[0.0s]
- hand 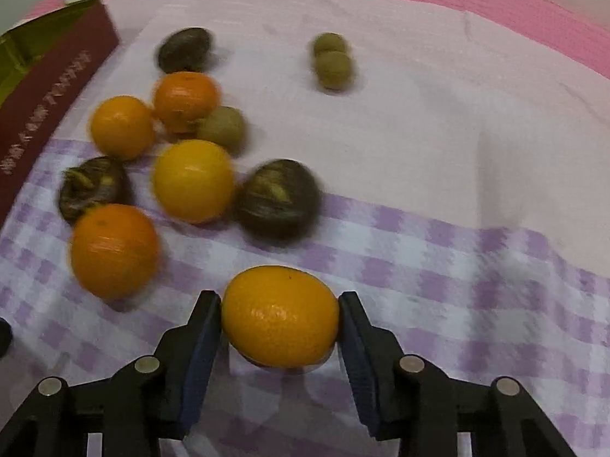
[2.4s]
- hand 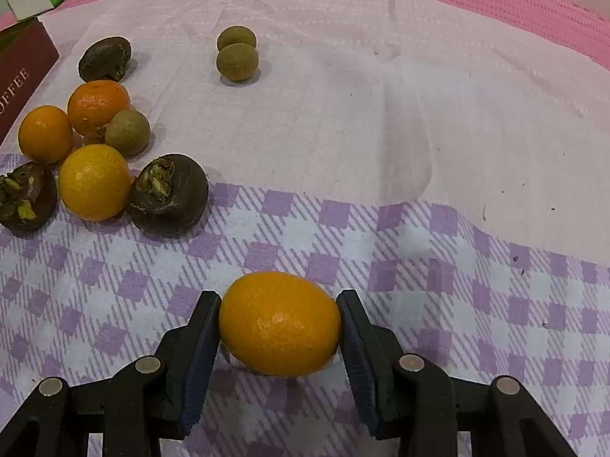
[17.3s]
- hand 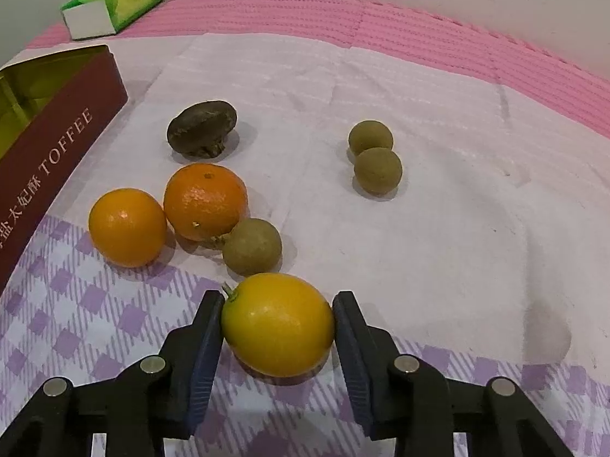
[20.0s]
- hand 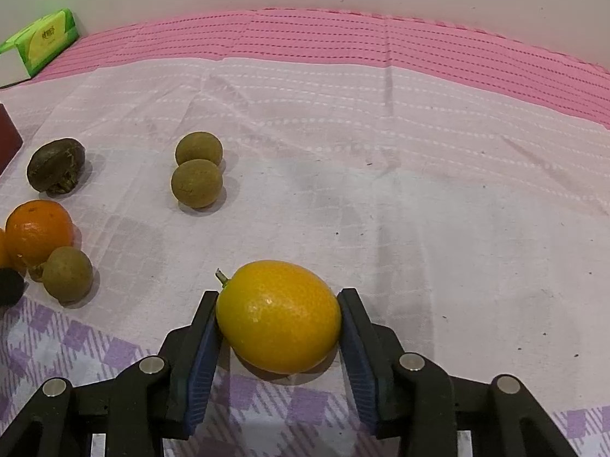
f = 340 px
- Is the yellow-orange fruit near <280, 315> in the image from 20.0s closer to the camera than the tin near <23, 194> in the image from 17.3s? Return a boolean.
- true
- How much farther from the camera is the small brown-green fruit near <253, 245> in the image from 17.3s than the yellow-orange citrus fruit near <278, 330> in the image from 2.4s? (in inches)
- 1.6 in
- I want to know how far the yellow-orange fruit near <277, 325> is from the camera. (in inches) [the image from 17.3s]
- around 3.8 in
